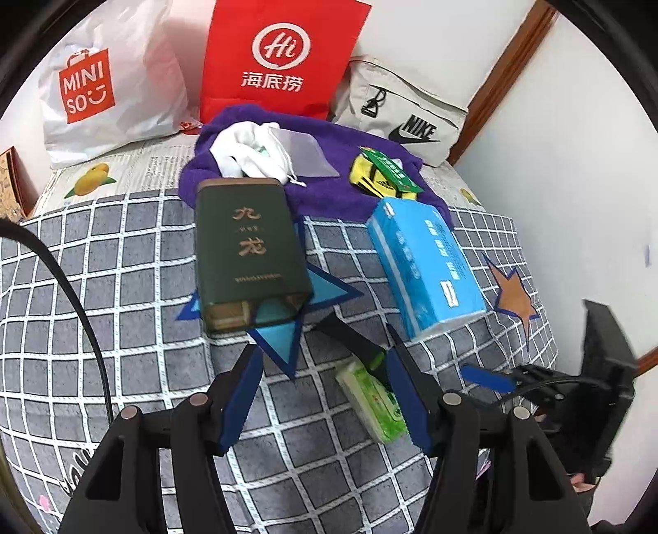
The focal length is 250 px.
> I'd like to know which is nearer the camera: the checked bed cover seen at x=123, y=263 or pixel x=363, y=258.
The checked bed cover seen at x=123, y=263.
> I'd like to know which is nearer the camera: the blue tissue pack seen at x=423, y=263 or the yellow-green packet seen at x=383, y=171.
The blue tissue pack.
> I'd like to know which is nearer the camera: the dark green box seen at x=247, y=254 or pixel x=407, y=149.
The dark green box seen at x=247, y=254.
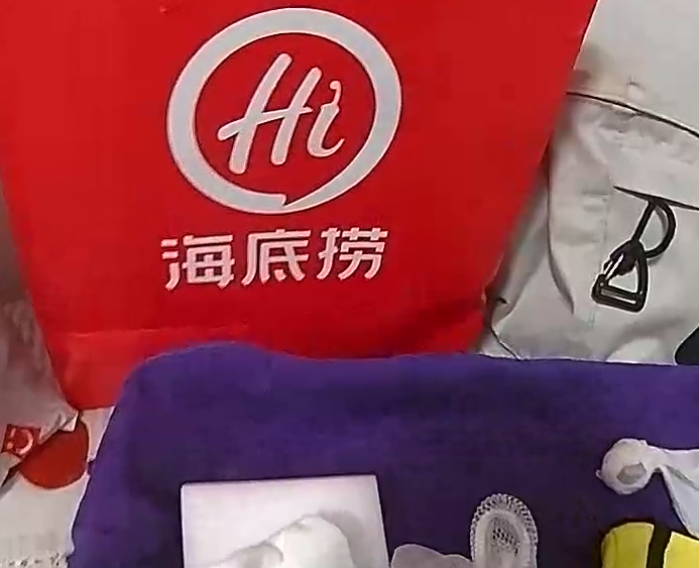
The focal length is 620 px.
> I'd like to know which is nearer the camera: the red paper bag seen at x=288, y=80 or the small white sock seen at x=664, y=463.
The red paper bag.
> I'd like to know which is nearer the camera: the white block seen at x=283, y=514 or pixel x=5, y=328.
The white block seen at x=283, y=514.
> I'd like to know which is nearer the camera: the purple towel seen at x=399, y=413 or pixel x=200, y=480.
Pixel x=200, y=480.
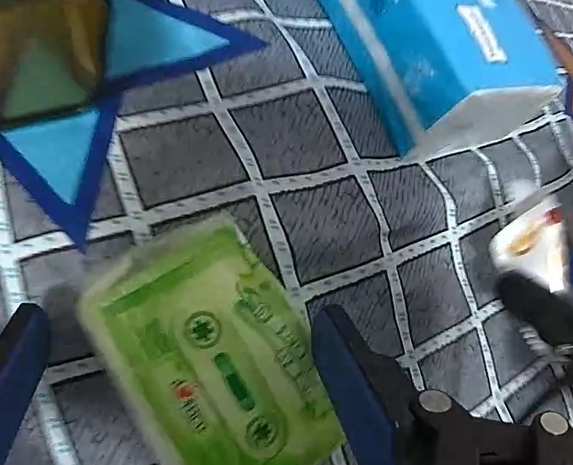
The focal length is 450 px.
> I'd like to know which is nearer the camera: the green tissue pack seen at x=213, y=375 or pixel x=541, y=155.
The green tissue pack seen at x=213, y=375.
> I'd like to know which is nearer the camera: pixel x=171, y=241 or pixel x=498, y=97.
Pixel x=171, y=241.
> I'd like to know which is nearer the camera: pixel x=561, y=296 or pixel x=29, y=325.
Pixel x=29, y=325.
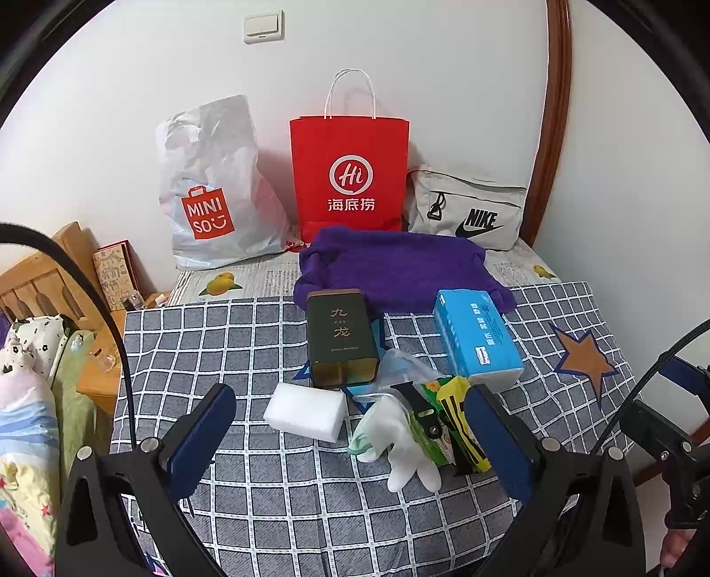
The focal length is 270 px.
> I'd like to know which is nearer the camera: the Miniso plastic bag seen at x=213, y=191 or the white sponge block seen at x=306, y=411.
The white sponge block.
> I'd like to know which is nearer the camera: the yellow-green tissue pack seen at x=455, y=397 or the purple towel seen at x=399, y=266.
The yellow-green tissue pack.
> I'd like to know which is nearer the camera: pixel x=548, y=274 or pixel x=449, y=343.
Pixel x=449, y=343.
